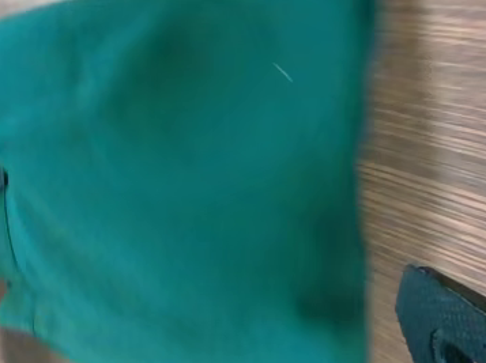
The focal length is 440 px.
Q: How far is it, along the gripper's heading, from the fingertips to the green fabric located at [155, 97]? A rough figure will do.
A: 13 centimeters along the approach axis.
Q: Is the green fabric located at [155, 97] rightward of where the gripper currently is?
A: nope
